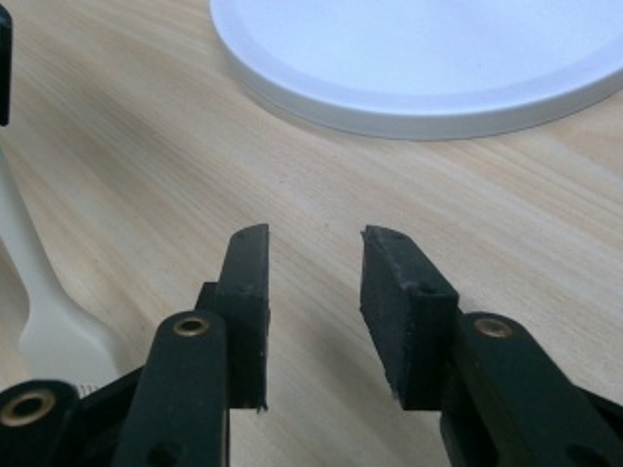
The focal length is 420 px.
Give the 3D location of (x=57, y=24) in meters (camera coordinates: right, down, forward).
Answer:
(-0.144, -0.119, 0.228)

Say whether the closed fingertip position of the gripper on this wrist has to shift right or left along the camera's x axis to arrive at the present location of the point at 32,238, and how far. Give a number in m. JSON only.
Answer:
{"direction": "left", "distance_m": 0.071}

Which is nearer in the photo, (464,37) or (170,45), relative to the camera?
(464,37)

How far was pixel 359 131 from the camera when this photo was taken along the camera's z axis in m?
0.163

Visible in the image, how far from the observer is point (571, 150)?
0.151 meters

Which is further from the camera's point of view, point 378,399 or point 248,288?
point 378,399

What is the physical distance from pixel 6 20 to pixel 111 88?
0.127 metres

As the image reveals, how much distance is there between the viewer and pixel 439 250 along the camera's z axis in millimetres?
139

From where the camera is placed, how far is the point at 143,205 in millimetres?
161

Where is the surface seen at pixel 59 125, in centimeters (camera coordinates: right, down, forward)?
(-11.8, -5.1, 18.8)

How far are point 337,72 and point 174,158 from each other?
74 millimetres

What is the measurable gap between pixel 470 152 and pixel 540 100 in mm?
27

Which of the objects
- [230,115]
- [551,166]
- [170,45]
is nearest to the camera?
[551,166]

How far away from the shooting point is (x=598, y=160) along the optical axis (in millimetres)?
148

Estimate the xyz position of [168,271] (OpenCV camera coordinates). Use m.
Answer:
(-0.051, 0.013, 0.146)

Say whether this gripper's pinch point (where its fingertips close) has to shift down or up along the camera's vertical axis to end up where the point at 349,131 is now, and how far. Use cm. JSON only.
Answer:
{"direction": "up", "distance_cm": 4.8}

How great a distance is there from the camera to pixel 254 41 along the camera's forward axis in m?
0.182

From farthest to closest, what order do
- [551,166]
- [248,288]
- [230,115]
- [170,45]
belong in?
1. [170,45]
2. [230,115]
3. [551,166]
4. [248,288]

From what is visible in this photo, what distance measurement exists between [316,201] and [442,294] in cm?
8.7

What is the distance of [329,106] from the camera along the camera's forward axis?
15.9 cm

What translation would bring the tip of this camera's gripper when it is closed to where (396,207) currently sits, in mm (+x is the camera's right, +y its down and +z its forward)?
(29, -18, 36)

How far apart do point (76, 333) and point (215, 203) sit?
0.213 feet

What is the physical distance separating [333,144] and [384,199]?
0.031m

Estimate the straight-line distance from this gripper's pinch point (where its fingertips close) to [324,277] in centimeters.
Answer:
2.7

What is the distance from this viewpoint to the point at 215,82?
18.9 cm

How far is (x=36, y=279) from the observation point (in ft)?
0.352

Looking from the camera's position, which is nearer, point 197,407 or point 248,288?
point 197,407
